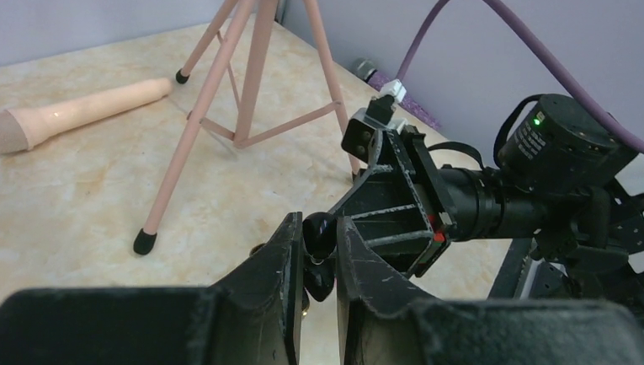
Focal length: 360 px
At what distance from the camera does the glossy black earbud at (319, 233) appear? Reply in plain English. Maybe 0.144 m.
From this vantage point, how far off is point (410, 68)? Reply in plain English. Roughly 0.768 m from the viewpoint.
Point (316, 326) is how far from the camera? Reply in plain English. That's 0.392 m.
Point (68, 140) vs point (221, 91), which is nearer the lens? Reply in plain English. It looks like point (68, 140) is nearer.
point (304, 141) further than 0.3 m from cam
(Y/N) Y
What's the distance to point (545, 106) from the camera position? Reply in plain English. Depth: 0.242 m.
From this vantage point, how far off is point (177, 257)? Reply in plain English. About 0.396 m.
